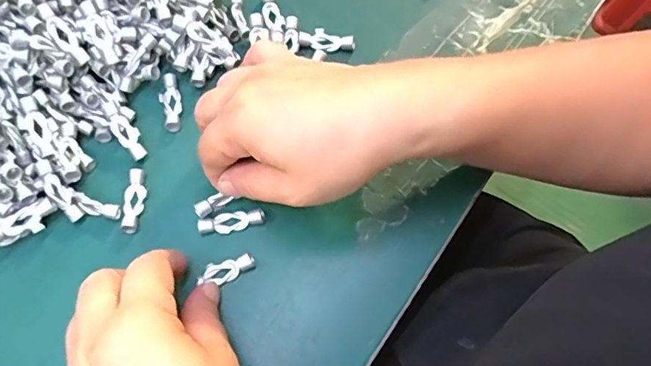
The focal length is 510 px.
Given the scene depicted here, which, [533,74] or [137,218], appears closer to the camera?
[533,74]

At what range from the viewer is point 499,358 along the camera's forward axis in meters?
0.20

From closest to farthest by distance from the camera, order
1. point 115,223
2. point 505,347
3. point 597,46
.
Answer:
1. point 505,347
2. point 597,46
3. point 115,223

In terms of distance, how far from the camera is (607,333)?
0.17m

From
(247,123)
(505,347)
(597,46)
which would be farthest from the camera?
(597,46)

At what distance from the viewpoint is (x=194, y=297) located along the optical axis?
26.0cm

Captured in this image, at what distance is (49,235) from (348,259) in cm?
17.1

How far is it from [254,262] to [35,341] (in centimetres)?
12.6

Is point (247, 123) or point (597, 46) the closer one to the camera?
point (247, 123)

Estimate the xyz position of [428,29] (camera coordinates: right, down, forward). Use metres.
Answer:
(0.069, -0.104, 0.354)

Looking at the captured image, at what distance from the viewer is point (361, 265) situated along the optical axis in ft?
0.96

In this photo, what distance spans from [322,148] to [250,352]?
11.8 centimetres

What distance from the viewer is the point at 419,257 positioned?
11.57 inches

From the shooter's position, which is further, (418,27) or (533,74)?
(418,27)

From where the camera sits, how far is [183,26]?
0.31 metres

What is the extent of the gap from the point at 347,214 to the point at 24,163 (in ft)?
0.62

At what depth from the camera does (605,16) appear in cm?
131.0

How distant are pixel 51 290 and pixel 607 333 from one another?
0.27m

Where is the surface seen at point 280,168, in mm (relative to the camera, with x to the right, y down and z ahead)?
(-21, -7, 238)

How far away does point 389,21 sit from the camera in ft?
1.17

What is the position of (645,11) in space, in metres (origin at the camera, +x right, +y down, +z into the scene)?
(0.763, -0.408, 1.261)

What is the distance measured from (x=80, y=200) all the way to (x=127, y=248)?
0.125 feet

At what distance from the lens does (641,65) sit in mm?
261
